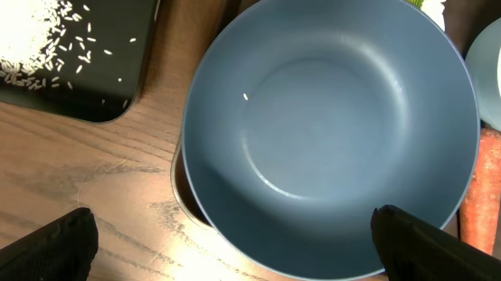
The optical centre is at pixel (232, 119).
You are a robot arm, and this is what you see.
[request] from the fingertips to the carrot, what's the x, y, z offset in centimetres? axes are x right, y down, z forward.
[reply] 19.8, 3.4, 13.5
